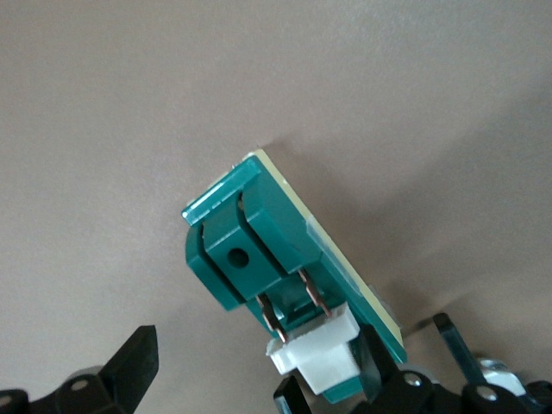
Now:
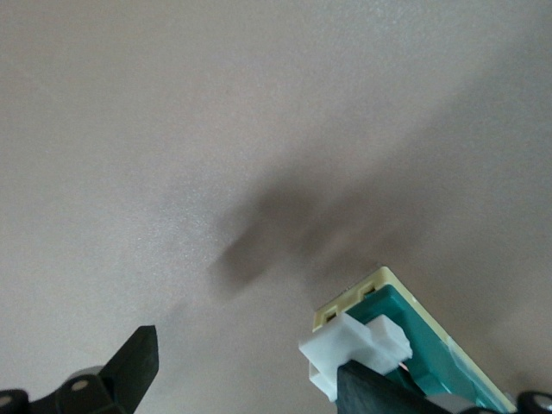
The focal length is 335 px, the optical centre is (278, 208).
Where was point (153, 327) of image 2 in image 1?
on the gripper
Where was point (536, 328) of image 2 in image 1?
[396, 216]
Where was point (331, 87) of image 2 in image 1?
out of view
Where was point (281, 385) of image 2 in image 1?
[168, 276]
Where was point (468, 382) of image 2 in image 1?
[317, 247]
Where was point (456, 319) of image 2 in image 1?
[326, 206]
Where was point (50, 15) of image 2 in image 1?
out of view
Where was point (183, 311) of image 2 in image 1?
[76, 194]
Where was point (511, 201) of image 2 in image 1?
[372, 84]
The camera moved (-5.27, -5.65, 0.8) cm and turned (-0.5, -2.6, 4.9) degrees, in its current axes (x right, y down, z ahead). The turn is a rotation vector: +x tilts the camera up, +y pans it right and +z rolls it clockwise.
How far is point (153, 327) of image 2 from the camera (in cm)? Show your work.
Match in image 1: it moves with the camera, so can't triangulate
Depth ≈ 14.5 cm
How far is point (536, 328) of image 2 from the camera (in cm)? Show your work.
Match in image 1: (396, 216)
Lens distortion: small
Without the rotation = (396, 216) rotated by (0.5, 2.6, -4.9) degrees = (413, 202)
Parallax in y = 202 - 328 = -126 px
Pixels from centre = 202 - 208 = -6 px
Depth = (focal length * move down - pixels from centre * move ahead) / parallax = (335 * (-5.65) - (-6) * 0.8) / (-126) = (-1892.75 - (-4.8)) / (-126) = -1887.95 / (-126) = 15.0 cm
